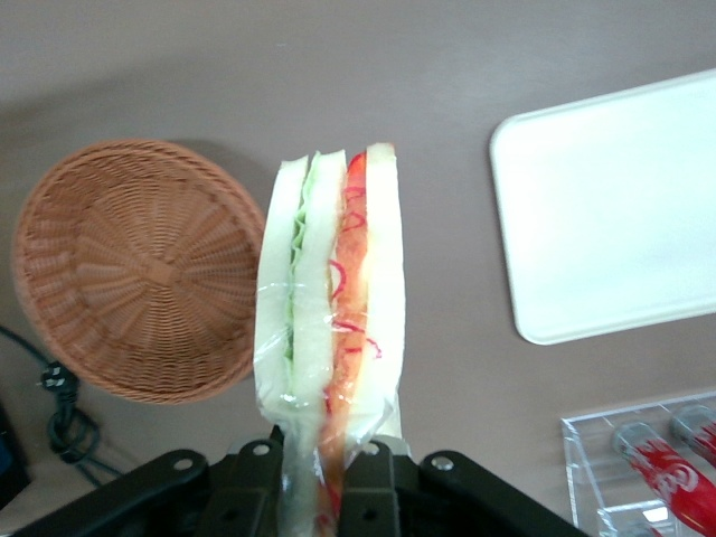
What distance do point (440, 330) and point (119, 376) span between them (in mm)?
380

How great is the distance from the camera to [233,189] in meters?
0.429

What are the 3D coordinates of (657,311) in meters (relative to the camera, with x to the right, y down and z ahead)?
(0.350, 0.044, 0.509)

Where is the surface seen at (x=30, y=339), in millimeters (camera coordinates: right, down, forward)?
(-412, 81, 538)

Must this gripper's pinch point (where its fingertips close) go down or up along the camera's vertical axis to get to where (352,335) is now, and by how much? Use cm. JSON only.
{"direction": "up", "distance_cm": 3.4}

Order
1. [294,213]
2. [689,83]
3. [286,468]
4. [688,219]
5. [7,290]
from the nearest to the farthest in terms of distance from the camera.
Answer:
[286,468]
[294,213]
[689,83]
[688,219]
[7,290]

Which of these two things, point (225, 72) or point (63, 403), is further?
point (63, 403)

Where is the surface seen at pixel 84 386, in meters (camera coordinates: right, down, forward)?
(-0.355, 0.144, 0.554)

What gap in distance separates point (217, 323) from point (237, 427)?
15.1cm

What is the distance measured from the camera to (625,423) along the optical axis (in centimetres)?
54.9

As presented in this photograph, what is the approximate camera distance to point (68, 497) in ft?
1.961

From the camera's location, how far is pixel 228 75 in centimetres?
45.7

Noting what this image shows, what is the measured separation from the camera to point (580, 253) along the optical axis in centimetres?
49.4

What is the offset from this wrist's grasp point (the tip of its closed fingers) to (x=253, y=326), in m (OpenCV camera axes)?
(-0.111, 0.007, 0.334)

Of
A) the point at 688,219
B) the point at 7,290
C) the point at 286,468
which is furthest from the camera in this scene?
the point at 7,290

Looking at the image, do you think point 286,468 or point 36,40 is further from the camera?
point 36,40

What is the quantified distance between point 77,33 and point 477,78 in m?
0.420

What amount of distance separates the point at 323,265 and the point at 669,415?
59.7 centimetres

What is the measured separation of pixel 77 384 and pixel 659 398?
2.404ft

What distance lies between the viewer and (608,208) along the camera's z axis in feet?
1.579

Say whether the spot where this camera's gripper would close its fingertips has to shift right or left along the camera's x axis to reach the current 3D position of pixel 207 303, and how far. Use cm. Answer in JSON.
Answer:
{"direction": "left", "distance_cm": 16.7}

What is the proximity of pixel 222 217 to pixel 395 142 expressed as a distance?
20.7cm

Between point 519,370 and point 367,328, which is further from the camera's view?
point 519,370

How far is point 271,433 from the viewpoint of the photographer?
128 mm

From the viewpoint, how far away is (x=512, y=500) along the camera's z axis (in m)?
0.095

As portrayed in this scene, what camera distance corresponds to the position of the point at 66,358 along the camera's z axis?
0.482 m

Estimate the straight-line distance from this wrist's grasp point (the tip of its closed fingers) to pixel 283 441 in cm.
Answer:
4.2
